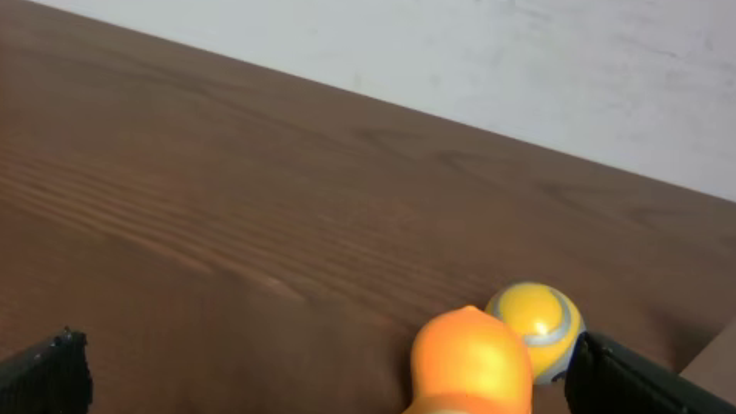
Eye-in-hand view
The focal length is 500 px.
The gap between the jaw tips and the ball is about 23 centimetres.
